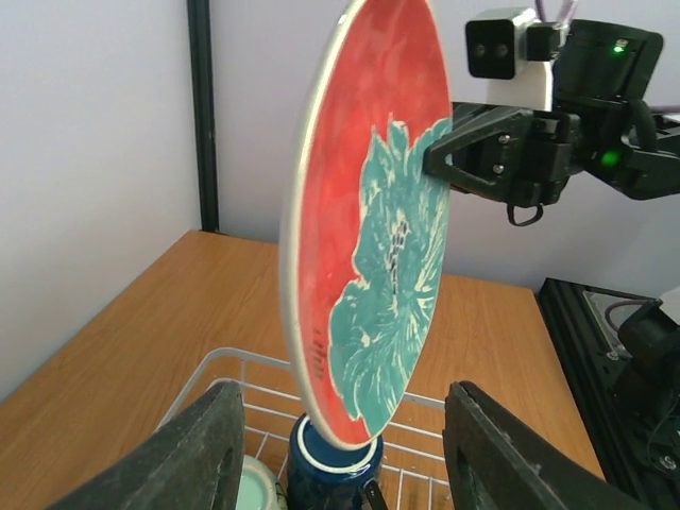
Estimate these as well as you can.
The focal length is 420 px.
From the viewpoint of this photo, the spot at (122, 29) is fifty-seven centimetres away.
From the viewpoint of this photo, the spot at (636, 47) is thirty-one centimetres away.
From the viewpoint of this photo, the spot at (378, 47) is eighteen centimetres away.
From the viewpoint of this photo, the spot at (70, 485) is forty-one centimetres away.
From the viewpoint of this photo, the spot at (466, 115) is twenty-nine centimetres away.
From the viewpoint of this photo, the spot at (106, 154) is fifty-nine centimetres away.
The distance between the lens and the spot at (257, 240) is ninety-four centimetres.
